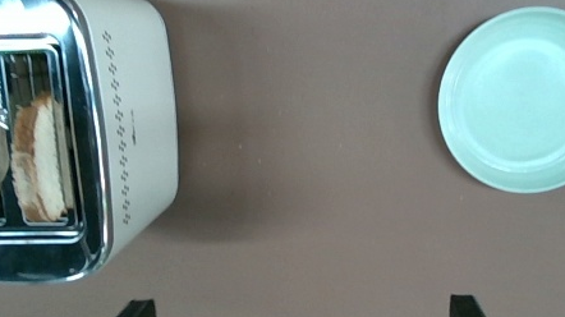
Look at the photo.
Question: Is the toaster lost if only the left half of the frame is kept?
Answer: No

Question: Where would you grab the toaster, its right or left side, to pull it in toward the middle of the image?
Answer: Right

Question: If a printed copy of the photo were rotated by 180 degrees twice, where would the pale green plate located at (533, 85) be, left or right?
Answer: Right

